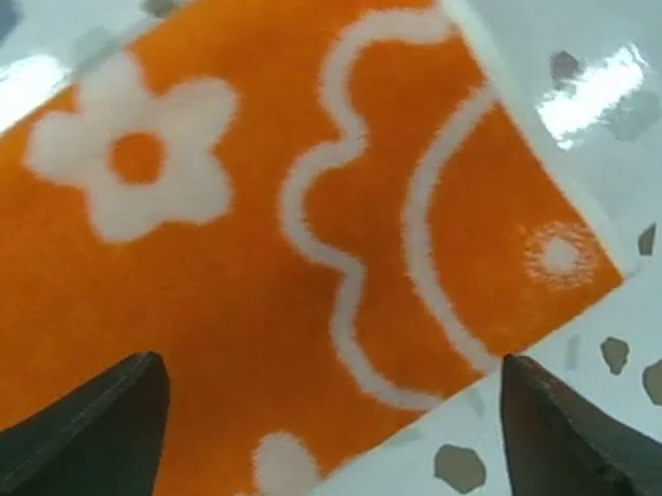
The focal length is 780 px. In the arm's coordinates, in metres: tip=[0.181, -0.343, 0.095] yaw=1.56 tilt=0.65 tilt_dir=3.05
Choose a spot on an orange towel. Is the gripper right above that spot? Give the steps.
Orange towel: at (291, 197)
Spot straight below the gripper: (325, 287)
Offset right in the image ≈ -0.008 m
Offset up in the image ≈ 0.025 m
Image right, in the arm's axes = (cos(yaw), sin(yaw)) = (cos(1.56), sin(1.56)) = (0.011, 1.000)
Image up, in the arm's axes = (-sin(yaw), cos(yaw)) = (-1.000, 0.011)
Move = offset right × image right + offset up × image up = -0.008 × (0.011, 1.000) + 0.025 × (-1.000, 0.011) = (-0.025, -0.008) m
Goal = tip + move = (0.181, -0.343) + (-0.025, -0.008) = (0.156, -0.351) m
Distance to move = √((-0.025)² + (-0.008)²) = 0.026 m
Lined up (within 0.02 m)? 0.026 ≥ 0.02, so no
